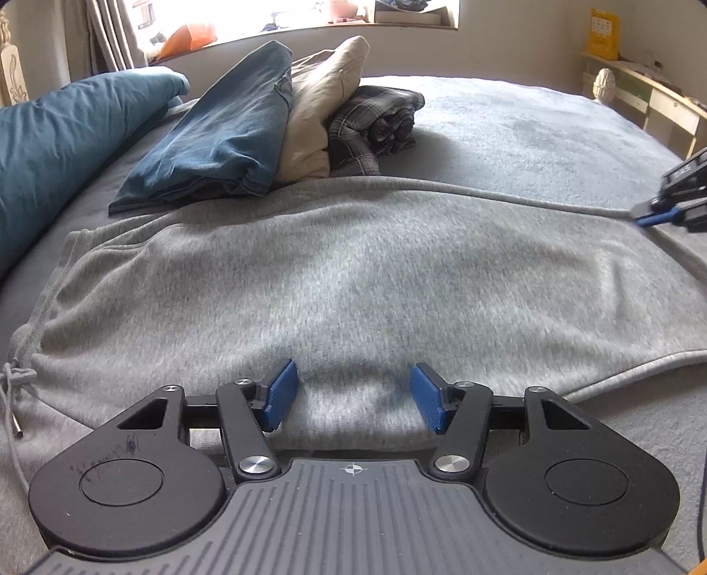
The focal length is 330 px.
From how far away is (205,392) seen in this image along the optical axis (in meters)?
0.154

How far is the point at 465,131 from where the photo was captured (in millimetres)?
410

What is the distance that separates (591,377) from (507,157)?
297 millimetres

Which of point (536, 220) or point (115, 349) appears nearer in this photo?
point (115, 349)

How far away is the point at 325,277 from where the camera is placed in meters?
0.208

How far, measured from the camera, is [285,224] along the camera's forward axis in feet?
0.791

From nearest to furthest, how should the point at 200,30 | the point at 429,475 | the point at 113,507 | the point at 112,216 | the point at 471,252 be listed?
the point at 113,507 → the point at 429,475 → the point at 471,252 → the point at 112,216 → the point at 200,30

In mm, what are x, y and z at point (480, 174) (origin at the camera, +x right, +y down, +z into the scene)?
(134, -122, 318)

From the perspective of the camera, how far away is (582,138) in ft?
1.422

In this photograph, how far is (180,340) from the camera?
0.600 feet

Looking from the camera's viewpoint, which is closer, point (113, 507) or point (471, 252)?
point (113, 507)

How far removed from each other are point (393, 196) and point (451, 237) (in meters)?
0.067

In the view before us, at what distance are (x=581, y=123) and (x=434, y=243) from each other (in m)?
0.585

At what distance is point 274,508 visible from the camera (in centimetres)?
4.8

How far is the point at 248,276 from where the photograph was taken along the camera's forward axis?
8.54 inches

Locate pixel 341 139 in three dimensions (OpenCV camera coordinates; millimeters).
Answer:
(-13, -147, 299)

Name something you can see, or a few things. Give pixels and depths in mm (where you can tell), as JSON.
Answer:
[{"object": "teal pillow", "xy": [66, 132]}, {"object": "light grey sweat garment", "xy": [353, 274], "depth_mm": 202}, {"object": "grey bed cover", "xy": [530, 132], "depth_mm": 425}]

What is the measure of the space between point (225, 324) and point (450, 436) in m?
0.161
